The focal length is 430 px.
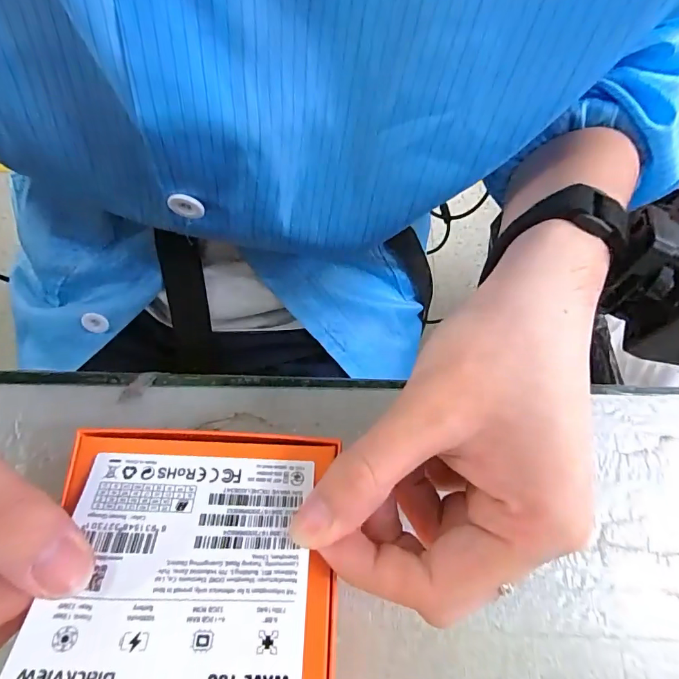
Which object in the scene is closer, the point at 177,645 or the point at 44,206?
the point at 177,645

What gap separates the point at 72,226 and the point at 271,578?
1.032ft

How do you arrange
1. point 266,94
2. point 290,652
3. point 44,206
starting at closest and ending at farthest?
point 290,652, point 266,94, point 44,206

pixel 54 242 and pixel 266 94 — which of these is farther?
pixel 54 242

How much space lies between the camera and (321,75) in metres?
0.19

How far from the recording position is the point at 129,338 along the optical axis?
36.4 cm

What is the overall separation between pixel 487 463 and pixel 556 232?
0.296ft

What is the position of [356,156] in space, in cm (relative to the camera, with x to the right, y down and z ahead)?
(0.9, -9.3, 22.1)

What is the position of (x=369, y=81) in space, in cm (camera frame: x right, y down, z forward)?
(1.4, -11.7, 19.6)

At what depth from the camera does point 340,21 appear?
0.586 feet

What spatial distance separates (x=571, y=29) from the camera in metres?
0.17

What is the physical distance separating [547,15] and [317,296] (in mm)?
237

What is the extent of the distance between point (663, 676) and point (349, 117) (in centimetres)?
28.5

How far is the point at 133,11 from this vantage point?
159mm

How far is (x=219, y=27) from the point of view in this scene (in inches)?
6.69

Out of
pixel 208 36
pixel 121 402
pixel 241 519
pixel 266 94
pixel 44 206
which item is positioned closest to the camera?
pixel 241 519

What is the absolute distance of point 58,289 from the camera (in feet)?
1.19

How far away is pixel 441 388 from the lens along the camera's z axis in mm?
136

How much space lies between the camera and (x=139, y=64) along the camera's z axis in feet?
0.56

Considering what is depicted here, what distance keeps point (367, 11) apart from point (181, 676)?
0.24 m

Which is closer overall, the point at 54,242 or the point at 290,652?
the point at 290,652

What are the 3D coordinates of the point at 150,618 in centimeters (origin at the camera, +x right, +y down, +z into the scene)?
(-5.5, 8.1, 12.4)

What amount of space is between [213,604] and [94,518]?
5.0 centimetres
